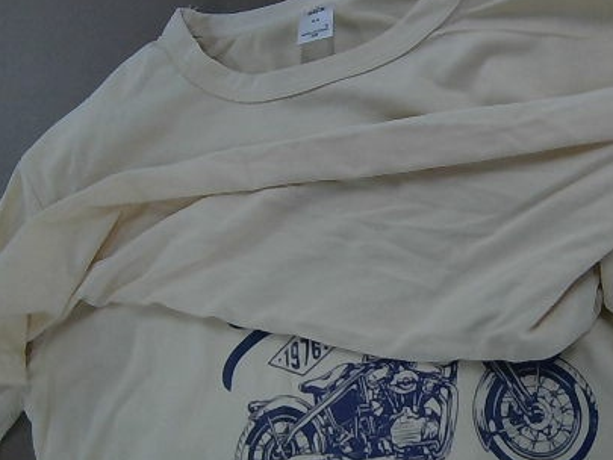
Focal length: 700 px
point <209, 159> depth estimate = 15.3 inches.
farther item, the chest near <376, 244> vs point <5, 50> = Point <5, 50>.
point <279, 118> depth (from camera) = 15.5 inches.
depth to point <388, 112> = 14.2 inches.
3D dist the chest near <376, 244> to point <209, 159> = 4.2 inches.
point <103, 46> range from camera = 18.7 inches.
